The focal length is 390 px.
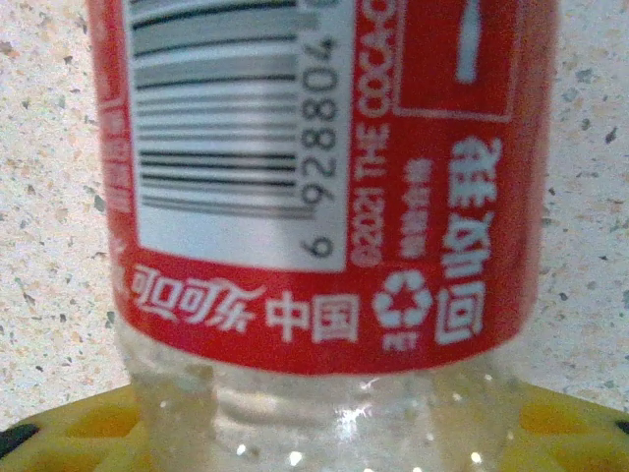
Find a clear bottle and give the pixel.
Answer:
(323, 418)

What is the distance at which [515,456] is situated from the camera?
2.21 inches

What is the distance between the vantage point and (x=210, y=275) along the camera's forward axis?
61 mm

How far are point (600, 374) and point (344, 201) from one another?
8.6cm

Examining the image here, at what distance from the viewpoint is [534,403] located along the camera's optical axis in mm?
70

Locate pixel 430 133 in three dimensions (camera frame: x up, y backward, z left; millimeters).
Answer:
(16, -56, -17)

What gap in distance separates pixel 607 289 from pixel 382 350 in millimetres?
64

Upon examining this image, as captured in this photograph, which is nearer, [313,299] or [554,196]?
[313,299]

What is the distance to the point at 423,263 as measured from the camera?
6.0 cm

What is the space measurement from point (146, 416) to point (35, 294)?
0.216ft

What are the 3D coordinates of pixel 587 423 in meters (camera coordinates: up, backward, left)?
(-0.030, -0.063, -0.045)

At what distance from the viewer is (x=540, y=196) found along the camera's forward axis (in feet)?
0.28

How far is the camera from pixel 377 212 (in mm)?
56

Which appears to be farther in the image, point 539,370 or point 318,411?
point 539,370

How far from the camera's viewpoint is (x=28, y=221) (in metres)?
0.10

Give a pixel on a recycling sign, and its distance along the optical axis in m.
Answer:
[405,300], 0.061 m

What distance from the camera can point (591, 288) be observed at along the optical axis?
90 millimetres

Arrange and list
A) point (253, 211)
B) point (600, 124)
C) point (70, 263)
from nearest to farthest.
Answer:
point (253, 211) → point (600, 124) → point (70, 263)
